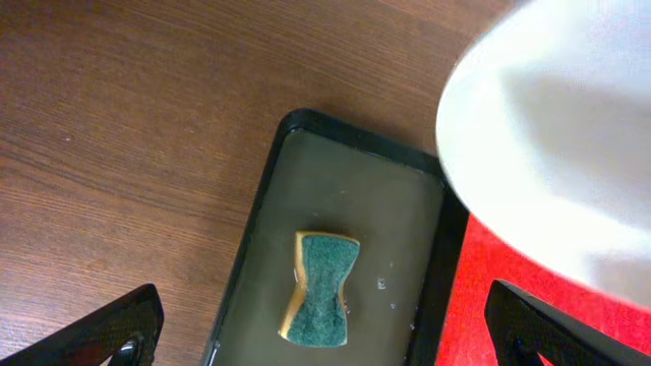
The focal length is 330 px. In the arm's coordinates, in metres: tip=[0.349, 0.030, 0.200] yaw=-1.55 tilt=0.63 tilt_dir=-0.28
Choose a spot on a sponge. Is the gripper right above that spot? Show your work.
Sponge: at (320, 290)
Going straight down, the gripper lands at: (276, 252)
Error right in the image: about 0.036 m
Error up in the image: about -0.030 m
Image right, in the arm's axes = (cos(yaw), sin(yaw)) = (cos(-1.55), sin(-1.55)) = (0.021, -1.000)
Image up, in the arm's axes = (-sin(yaw), cos(yaw)) = (1.000, 0.021)
Move = error right * image right + error up * image up = 0.036 * (0.021, -1.000) + (-0.030) * (1.000, 0.021) = (-0.029, -0.037) m
Target = tip + move = (0.349, 0.030) + (-0.029, -0.037) = (0.320, -0.007) m
Distance to move = sqrt((-0.029)^2 + (-0.037)^2) = 0.047 m
Lined up (within 0.02 m)? 0.047 >= 0.02, so no
